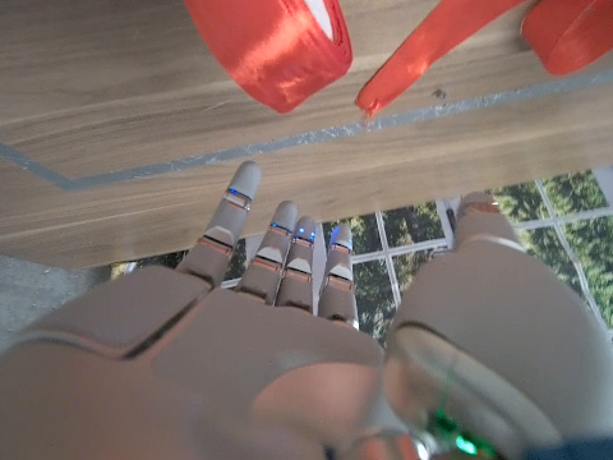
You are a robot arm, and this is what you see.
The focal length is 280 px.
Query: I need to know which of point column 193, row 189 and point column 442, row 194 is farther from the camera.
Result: point column 442, row 194
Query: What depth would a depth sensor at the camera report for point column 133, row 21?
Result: 20.3 cm
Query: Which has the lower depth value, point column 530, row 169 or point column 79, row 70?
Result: point column 79, row 70
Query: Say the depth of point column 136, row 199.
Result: 40.0 cm
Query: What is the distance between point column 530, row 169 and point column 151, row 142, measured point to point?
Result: 58.7 cm
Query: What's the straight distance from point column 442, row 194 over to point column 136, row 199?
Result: 49.7 cm
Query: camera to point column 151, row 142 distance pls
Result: 30.6 cm
